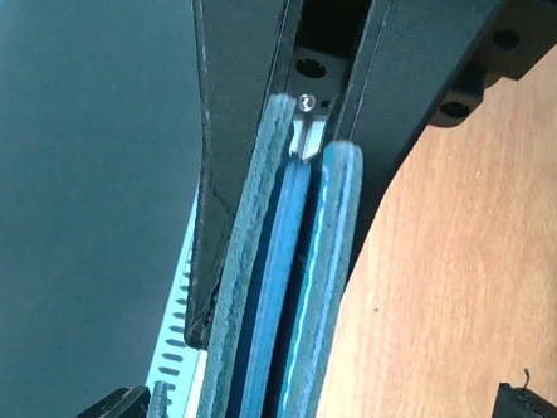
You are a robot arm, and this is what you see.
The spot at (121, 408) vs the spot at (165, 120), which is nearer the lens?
the spot at (121, 408)
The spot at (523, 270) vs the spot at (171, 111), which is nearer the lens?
the spot at (523, 270)
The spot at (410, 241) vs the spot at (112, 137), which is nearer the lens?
the spot at (410, 241)
